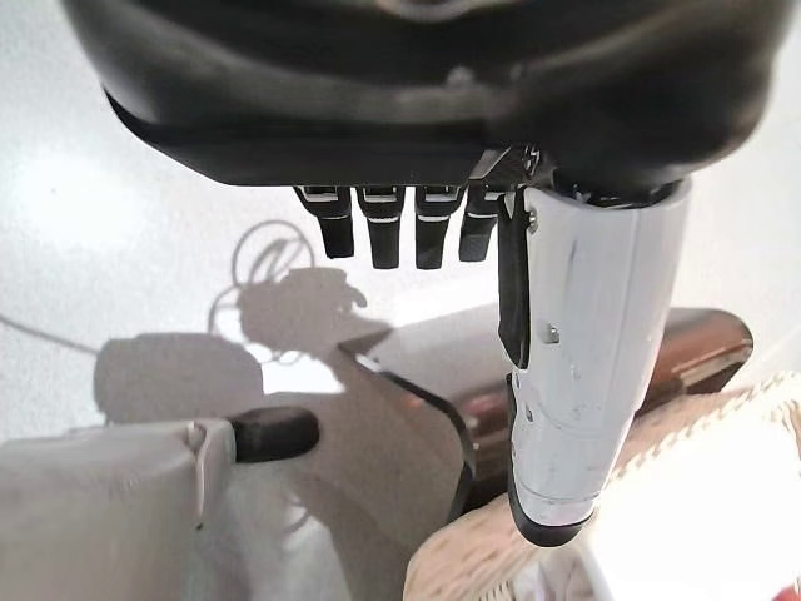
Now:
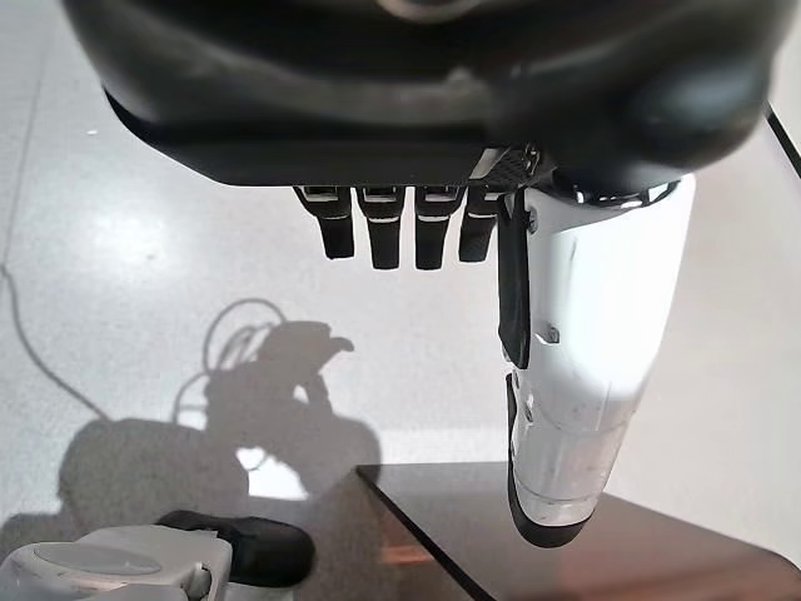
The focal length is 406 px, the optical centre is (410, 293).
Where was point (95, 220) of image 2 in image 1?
out of view
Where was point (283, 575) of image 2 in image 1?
[295, 445]
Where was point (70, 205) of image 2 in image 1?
out of view
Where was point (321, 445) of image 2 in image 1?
[297, 332]
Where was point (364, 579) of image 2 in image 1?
[371, 431]
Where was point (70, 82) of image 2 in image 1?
out of view
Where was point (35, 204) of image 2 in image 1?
out of view
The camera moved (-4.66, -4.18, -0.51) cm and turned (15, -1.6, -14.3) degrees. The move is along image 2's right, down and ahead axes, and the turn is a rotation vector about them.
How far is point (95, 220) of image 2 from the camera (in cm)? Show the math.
Same point in image 1: out of view, so can't triangulate
Estimated depth ≈ 51.9 cm
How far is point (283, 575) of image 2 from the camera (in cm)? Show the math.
Same point in image 1: (295, 445)
Lens distortion: small
Without the rotation = (295, 445) rotated by (-15, 1.6, 14.3) degrees = (240, 541)
Shift in x = 240 − 283 = -43 px
Pixels from centre = 240 − 410 = -170 px
Depth = (focal length × move right − pixels from centre × move ahead) ÷ shift = (406 × (-4.66) − (-170) × (-0.51)) ÷ (-43) = (-1891.96 − 86.7) ÷ (-43) = -1978.66 ÷ (-43) = 46.0 cm
